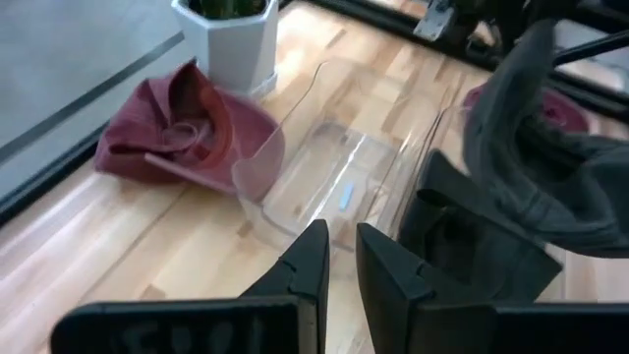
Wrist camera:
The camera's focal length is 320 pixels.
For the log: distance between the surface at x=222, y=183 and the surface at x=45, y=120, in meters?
1.748 m
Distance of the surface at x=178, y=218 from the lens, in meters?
0.402 m
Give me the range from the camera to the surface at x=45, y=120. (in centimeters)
158.1 cm
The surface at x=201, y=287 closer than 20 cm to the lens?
no
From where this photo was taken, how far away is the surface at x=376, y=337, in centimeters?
8.3 cm
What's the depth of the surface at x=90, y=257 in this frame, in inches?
14.3 in
